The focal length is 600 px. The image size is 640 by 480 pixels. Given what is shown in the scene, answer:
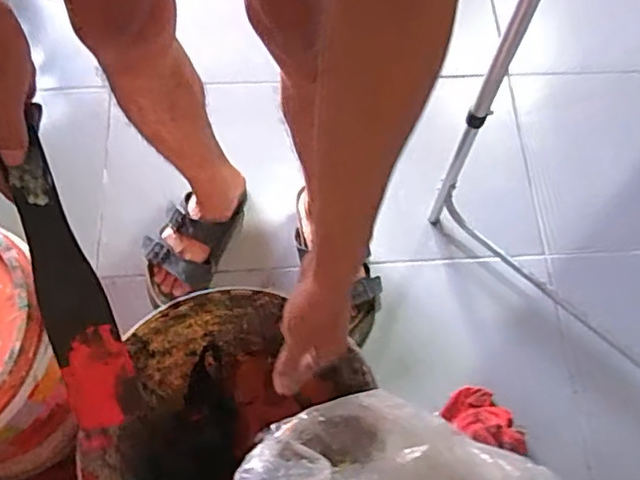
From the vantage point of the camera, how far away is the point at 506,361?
101.8 cm

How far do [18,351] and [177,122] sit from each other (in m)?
0.412

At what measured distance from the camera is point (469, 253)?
107.9 centimetres

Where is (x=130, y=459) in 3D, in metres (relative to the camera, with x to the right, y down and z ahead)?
(-0.233, 0.275, 0.750)

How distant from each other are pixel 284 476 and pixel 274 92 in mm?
963

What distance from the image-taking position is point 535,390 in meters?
0.994

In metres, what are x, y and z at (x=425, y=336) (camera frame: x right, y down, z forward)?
(0.187, 0.169, 1.038)

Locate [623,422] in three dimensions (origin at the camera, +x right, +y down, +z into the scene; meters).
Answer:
(0.496, 0.299, 0.953)

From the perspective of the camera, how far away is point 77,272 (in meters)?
0.433

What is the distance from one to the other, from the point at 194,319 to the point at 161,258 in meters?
0.348

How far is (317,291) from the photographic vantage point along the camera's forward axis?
0.510 meters

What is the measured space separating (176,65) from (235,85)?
0.593 metres

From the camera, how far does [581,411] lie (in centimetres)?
97.0

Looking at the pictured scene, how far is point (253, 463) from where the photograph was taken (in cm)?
52.6

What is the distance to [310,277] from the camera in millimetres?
511

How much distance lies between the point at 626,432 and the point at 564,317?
0.207 m

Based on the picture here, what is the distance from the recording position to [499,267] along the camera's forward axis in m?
1.057
